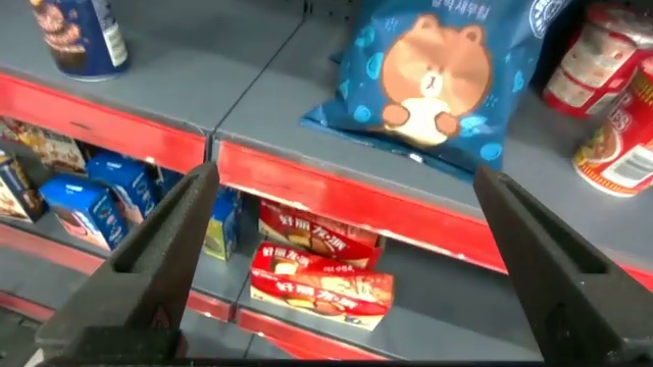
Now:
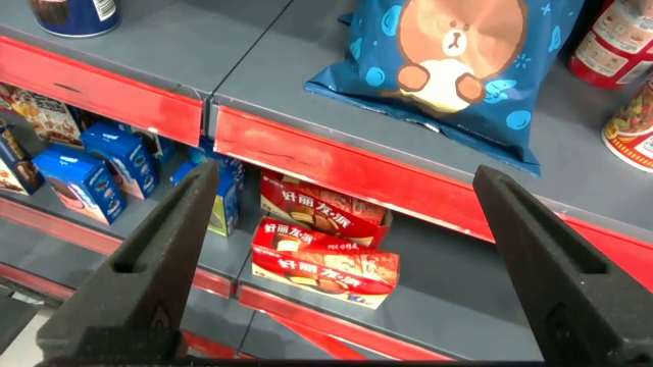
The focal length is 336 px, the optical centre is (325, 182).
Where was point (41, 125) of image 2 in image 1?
[46, 155]
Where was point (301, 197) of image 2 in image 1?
[298, 221]
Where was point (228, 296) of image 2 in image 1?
[226, 319]
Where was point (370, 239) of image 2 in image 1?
[366, 260]
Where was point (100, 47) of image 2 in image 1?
[111, 88]
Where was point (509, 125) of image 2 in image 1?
[483, 156]
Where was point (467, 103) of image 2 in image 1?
[445, 136]
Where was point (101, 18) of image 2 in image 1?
[114, 63]
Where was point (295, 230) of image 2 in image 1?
[292, 253]
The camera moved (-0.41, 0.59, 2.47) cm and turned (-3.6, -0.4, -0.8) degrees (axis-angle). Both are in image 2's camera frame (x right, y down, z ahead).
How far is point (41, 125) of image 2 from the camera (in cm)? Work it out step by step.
Match in image 1: (46, 155)
Lens distortion: small
Corrected for the turn = (46, 155) rotated by (3.6, 0.4, 0.8) degrees = (48, 130)
Parallax in x = 48 - 41 = 7 px, too small to triangulate
Depth by eye ≈ 66.6 cm
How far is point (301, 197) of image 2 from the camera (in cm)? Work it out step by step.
Match in image 1: (298, 221)
Lens distortion: small
Corrected for the turn = (298, 221) rotated by (3.6, 0.4, 0.8) degrees = (300, 199)
Parallax in y = 199 - 197 = 2 px, too small to triangulate
Depth by eye ≈ 60.6 cm
